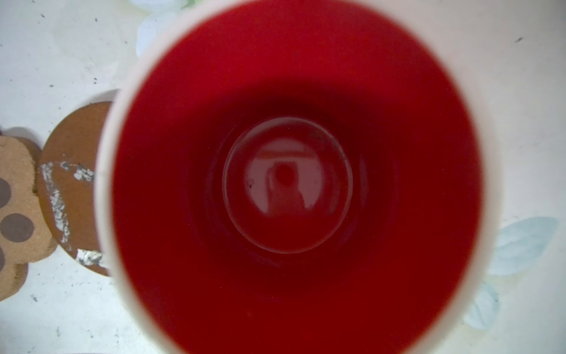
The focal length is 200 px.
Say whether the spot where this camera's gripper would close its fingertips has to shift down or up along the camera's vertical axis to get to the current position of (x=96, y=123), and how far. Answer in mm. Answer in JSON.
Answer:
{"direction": "up", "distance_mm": 88}

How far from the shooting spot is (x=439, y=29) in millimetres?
121

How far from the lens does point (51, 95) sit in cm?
13.4

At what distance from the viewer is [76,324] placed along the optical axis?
0.154 m

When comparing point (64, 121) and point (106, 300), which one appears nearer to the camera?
point (64, 121)

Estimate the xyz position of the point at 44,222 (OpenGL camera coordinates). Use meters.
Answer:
(-0.163, -0.022, -0.138)

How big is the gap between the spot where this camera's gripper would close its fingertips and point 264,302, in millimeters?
15

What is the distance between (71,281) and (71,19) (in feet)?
0.562

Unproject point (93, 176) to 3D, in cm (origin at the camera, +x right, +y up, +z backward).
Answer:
(-11.9, 0.7, -12.8)

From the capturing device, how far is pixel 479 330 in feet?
0.470

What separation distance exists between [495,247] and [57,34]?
1.053 feet

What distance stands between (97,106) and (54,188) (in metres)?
0.059

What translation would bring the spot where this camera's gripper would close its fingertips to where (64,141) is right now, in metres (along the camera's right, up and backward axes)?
(-0.134, 0.078, -0.031)

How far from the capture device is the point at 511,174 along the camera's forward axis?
129mm

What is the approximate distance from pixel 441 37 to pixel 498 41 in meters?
0.033

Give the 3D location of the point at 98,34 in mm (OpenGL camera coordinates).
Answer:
(-116, 93, -128)

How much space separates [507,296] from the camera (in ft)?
0.457

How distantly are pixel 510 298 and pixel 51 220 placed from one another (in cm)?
32.1

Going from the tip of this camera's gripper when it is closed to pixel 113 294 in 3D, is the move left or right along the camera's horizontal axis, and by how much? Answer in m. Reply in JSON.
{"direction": "left", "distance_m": 0.123}

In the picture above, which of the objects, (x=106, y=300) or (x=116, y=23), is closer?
(x=116, y=23)

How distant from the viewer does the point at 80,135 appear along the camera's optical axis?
125mm

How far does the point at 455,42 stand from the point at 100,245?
0.843ft

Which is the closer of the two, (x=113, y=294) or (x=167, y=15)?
(x=167, y=15)

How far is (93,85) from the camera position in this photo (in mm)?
132

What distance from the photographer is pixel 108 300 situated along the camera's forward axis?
15.1cm
